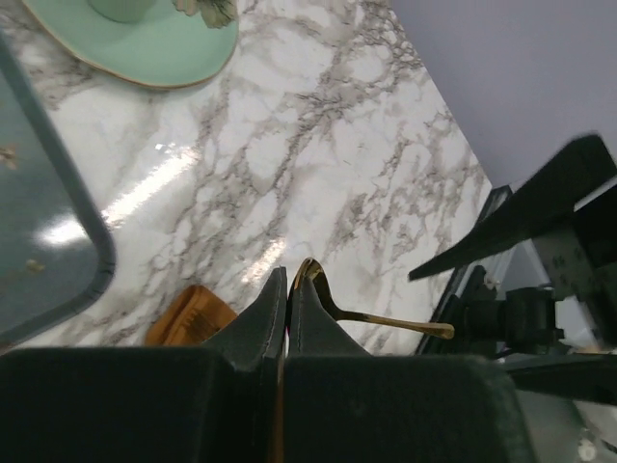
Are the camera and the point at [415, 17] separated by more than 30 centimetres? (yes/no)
yes
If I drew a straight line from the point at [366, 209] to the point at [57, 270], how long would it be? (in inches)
13.9 inches
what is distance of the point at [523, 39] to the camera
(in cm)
56.8 centimetres
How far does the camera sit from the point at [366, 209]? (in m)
0.506 metres
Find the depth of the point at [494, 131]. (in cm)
68.2 centimetres
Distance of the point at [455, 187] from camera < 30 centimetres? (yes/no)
no
